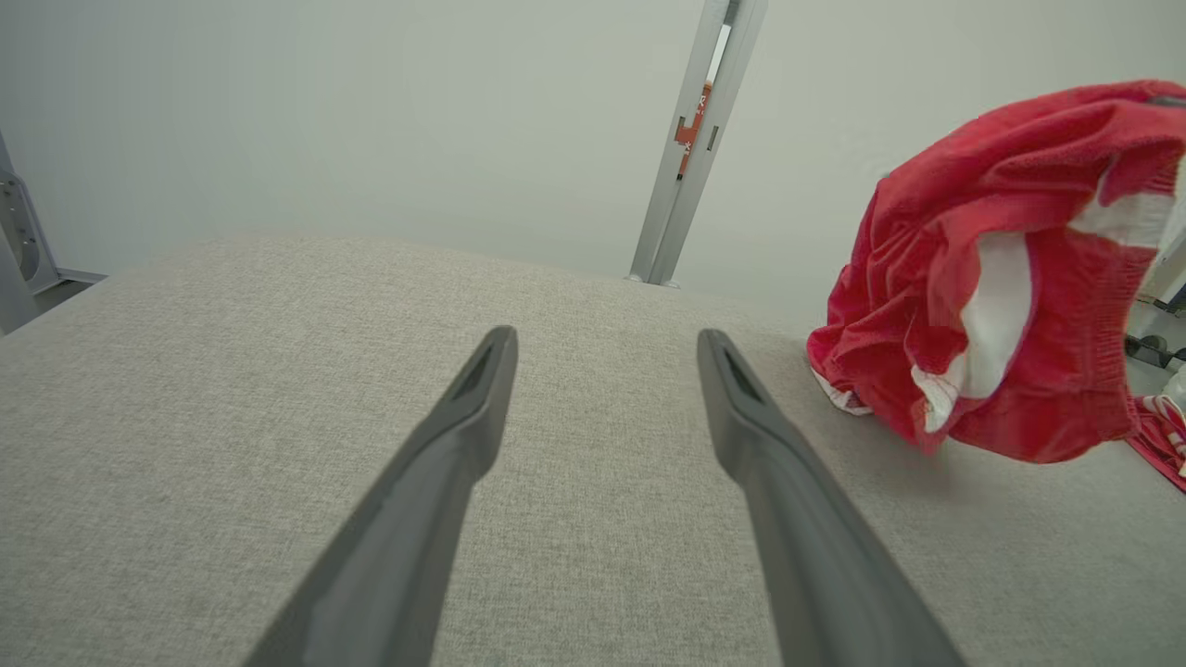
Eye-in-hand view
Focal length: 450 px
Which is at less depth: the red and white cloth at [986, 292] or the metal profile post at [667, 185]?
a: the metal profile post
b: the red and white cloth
b

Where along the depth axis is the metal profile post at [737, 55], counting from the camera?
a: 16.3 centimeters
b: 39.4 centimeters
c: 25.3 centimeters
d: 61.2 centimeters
d

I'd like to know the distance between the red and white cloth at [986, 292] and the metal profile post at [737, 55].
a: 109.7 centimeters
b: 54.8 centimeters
b

